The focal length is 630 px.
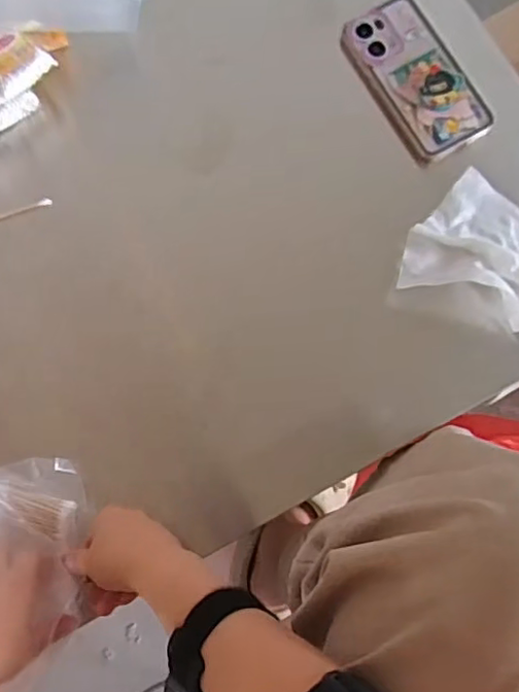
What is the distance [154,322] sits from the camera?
0.599 meters

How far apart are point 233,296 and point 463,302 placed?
0.217 metres

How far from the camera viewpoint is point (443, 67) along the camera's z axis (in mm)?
676

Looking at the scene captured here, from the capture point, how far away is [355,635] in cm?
34.7

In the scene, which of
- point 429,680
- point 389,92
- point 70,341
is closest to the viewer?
point 429,680

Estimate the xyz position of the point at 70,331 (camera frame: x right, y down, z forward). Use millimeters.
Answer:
(-179, -13, 594)

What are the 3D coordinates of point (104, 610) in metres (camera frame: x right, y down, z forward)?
(-0.133, 0.226, 0.501)

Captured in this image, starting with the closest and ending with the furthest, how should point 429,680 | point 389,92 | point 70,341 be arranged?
point 429,680 → point 70,341 → point 389,92

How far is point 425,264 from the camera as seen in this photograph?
0.622 metres

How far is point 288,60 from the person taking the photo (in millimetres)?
679

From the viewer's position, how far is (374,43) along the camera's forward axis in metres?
0.687

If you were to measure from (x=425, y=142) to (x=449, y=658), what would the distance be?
1.627 ft

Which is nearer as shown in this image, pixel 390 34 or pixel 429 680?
pixel 429 680

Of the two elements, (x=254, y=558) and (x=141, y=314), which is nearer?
(x=141, y=314)

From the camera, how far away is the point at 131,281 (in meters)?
0.603

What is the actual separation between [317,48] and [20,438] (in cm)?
47.3

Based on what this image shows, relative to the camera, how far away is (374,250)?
624 millimetres

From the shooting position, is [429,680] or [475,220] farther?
[475,220]

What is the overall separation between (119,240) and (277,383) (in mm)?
201

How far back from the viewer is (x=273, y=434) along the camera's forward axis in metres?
0.588

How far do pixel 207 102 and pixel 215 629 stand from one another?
51.5 cm

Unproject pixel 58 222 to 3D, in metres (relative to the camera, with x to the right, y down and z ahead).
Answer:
(-0.195, -0.115, 0.621)

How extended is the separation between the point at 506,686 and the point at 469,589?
47 millimetres
